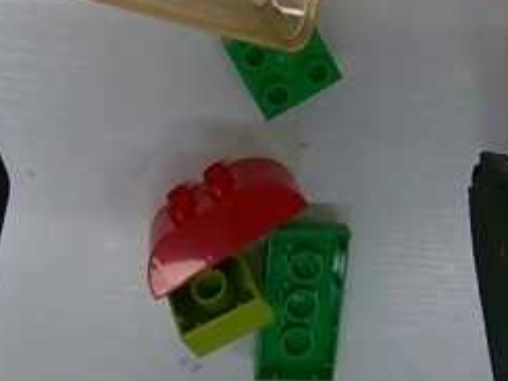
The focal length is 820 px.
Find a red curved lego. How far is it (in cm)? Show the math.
Location: (242, 198)
Edge pixels: (150, 254), (287, 170)
Apparent size = √((287 - 150)² + (254 - 170)²) = 161 px
Actual size ≈ 5.7 cm
Depth = focal length · actual size / apparent size = 820 · 5.7 / 161 = 29.0 cm
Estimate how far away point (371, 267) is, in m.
0.33
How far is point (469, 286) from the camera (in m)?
0.33
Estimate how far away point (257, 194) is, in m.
0.28
